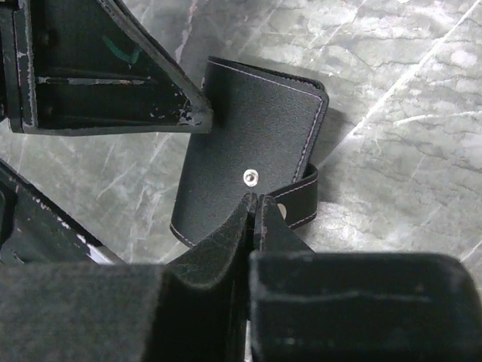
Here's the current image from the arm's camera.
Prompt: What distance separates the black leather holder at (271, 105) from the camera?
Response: 7 inches

